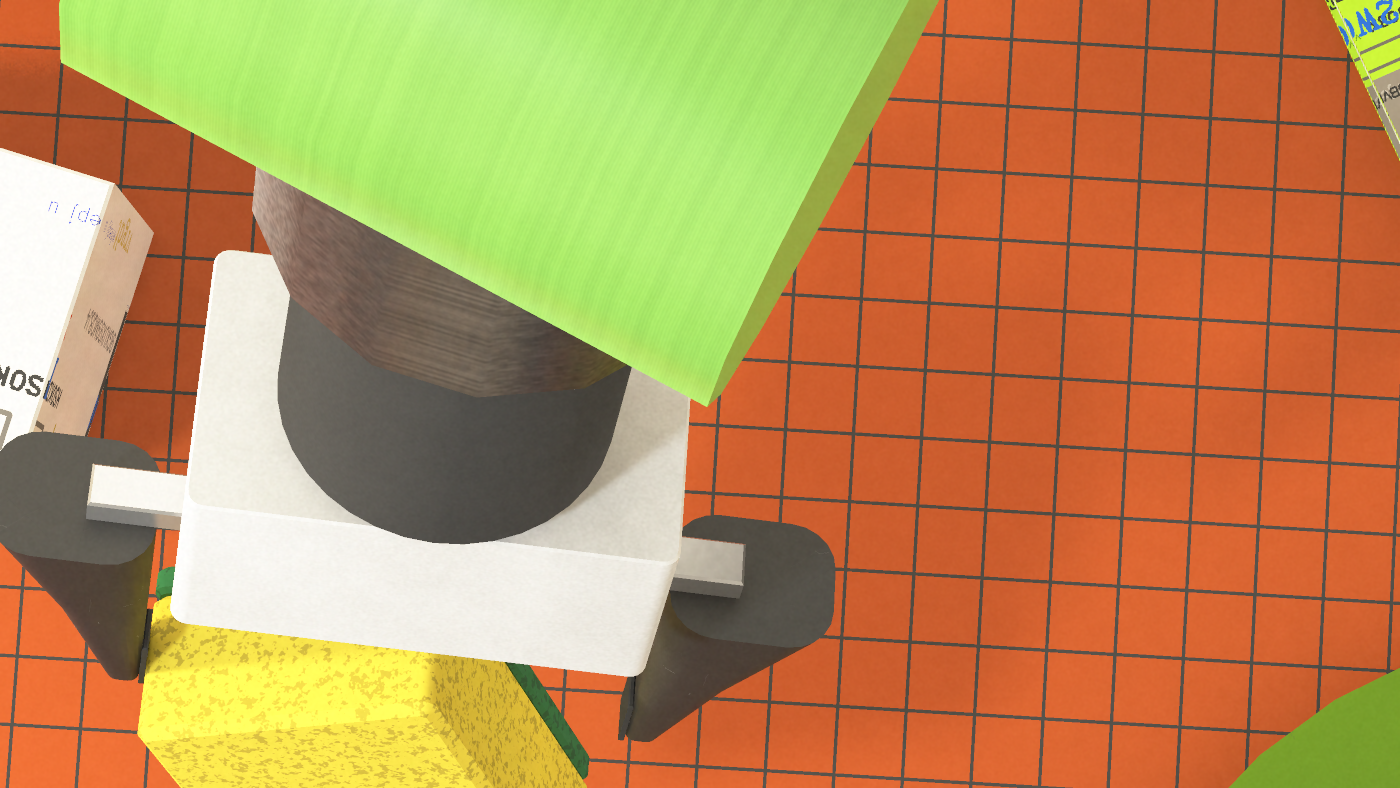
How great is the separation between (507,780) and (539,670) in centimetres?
16.5

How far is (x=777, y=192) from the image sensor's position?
67.6 centimetres

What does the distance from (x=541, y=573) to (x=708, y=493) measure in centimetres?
27.3

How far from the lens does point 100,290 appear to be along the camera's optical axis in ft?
3.477

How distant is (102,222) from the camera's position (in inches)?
40.71

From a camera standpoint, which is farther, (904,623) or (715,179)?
(904,623)

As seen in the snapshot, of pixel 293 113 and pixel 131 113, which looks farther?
pixel 131 113

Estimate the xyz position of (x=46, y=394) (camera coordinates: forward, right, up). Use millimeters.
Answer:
(1031, -141, 0)

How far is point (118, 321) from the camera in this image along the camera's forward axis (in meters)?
1.100

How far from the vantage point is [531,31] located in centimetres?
67.6

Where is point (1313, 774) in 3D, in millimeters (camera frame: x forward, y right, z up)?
(1086, 139, -86)

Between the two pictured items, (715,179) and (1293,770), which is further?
(1293,770)

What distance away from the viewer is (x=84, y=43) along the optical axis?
0.709 metres

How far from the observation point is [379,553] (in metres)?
0.833

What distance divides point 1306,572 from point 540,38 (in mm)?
468

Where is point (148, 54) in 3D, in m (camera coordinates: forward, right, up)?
(0.700, -0.081, 0.050)

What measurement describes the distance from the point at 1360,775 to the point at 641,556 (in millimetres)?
308

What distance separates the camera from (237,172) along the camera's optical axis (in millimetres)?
1114

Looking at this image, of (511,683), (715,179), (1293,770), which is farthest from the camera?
(1293,770)

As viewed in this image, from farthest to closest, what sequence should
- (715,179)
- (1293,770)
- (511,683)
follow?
1. (1293,770)
2. (511,683)
3. (715,179)

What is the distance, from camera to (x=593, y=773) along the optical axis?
3.608 ft

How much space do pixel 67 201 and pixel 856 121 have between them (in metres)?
0.362

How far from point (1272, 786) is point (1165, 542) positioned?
0.063 m
